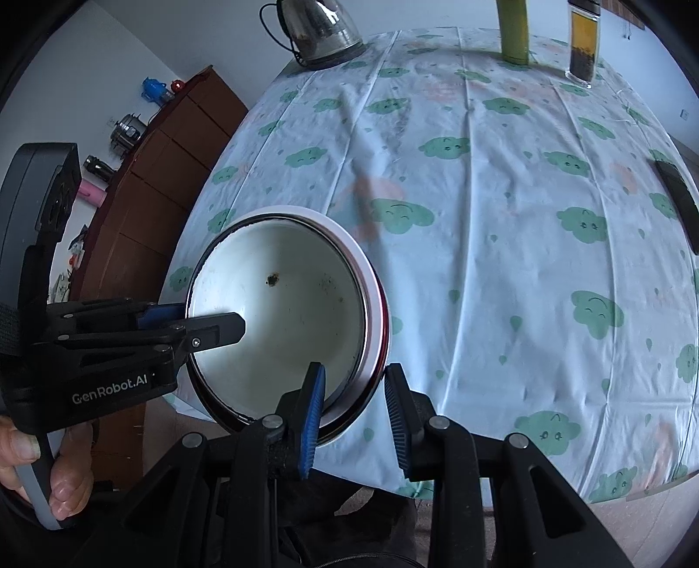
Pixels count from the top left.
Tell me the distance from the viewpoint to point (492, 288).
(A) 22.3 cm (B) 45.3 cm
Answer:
(A) 22.3 cm
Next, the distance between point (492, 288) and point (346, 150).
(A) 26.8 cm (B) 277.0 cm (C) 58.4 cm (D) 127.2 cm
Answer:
(A) 26.8 cm
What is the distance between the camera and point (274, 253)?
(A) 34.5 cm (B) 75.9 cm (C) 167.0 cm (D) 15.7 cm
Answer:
(D) 15.7 cm
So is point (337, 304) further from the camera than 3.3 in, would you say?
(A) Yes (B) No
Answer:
(A) Yes
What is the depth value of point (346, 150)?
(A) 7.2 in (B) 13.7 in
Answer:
(B) 13.7 in
